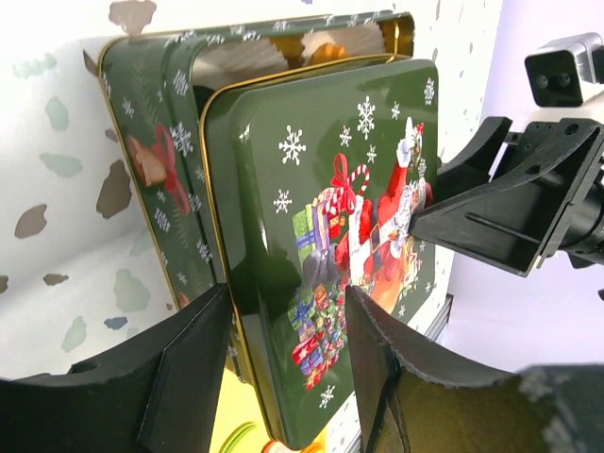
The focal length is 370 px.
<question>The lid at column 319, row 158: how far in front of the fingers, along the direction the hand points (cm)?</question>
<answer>roughly 3.8 cm</answer>
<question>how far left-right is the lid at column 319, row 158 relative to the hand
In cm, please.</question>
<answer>1.3 cm right</answer>
